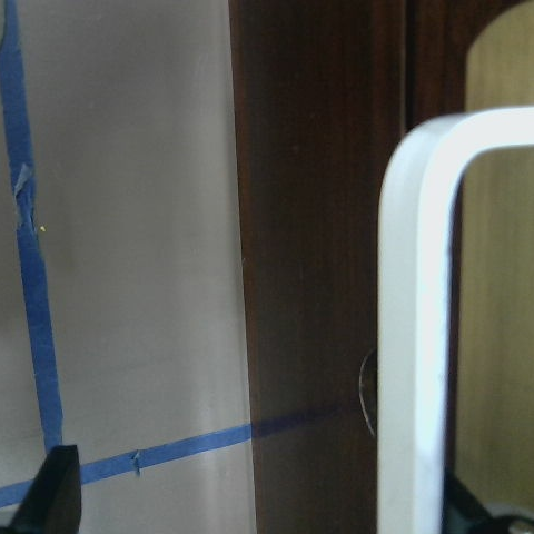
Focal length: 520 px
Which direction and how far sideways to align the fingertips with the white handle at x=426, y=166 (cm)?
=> right by 3.9
